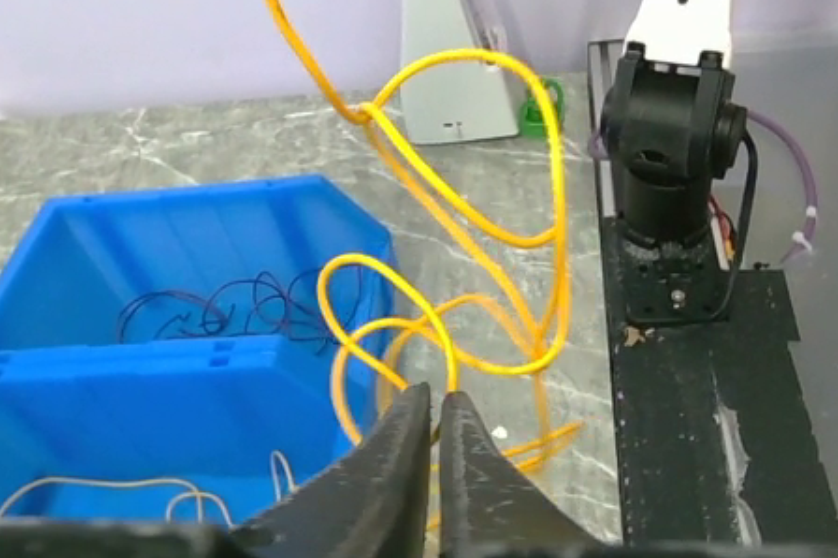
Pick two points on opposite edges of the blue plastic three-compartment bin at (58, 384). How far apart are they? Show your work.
True size ~ 19.3 cm
Edge pixels: (128, 479), (134, 193)
Size in pixels = sqrt((134 - 128)**2 + (479 - 193)**2) = 286 px
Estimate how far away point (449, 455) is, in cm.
10.5
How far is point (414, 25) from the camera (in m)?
0.613
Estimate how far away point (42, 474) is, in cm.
47.2
